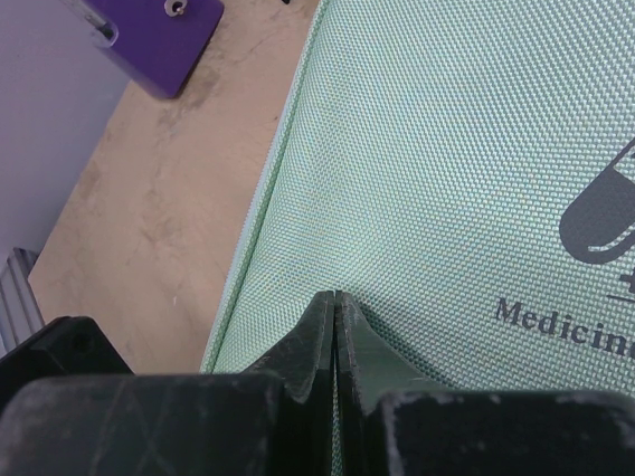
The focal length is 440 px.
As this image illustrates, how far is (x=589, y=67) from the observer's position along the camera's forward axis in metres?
0.103

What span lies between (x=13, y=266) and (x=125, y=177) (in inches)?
9.87

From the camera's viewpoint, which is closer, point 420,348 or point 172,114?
point 420,348

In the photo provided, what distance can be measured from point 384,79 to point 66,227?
485 mm

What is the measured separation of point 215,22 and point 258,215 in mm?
333

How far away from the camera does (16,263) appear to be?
1.892 ft

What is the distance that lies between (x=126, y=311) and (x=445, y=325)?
337 millimetres

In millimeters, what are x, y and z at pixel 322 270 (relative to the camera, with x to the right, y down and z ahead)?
(2, 11, 140)

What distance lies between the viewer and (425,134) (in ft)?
0.419

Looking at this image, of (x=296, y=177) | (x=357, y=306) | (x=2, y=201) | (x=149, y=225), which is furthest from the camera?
(x=2, y=201)

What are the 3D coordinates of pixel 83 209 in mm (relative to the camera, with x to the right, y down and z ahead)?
(-259, -31, 499)

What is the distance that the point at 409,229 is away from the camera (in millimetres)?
125

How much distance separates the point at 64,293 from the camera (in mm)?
470

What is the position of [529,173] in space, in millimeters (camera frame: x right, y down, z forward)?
(52, -16, 106)

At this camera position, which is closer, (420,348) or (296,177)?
(420,348)

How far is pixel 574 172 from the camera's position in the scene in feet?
0.326

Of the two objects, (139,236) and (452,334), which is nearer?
(452,334)

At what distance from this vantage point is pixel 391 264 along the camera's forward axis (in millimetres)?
126

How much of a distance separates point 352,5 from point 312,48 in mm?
21

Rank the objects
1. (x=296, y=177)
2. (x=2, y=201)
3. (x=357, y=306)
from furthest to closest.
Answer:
1. (x=2, y=201)
2. (x=296, y=177)
3. (x=357, y=306)

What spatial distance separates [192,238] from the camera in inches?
13.80

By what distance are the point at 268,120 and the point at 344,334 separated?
0.842 ft

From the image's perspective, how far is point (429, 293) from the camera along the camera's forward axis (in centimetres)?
11.6
